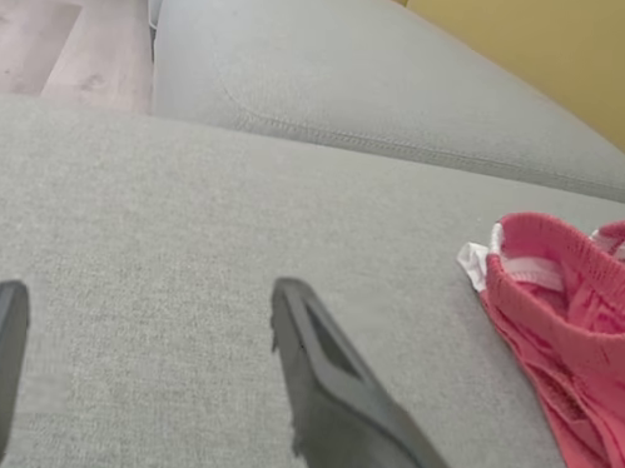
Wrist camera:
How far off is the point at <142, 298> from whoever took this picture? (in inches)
10 inches

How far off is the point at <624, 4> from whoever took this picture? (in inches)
40 inches

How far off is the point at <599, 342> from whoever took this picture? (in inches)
10 inches

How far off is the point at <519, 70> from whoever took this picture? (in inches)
48 inches

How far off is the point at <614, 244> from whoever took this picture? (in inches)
12 inches

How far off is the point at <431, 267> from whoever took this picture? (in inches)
14 inches

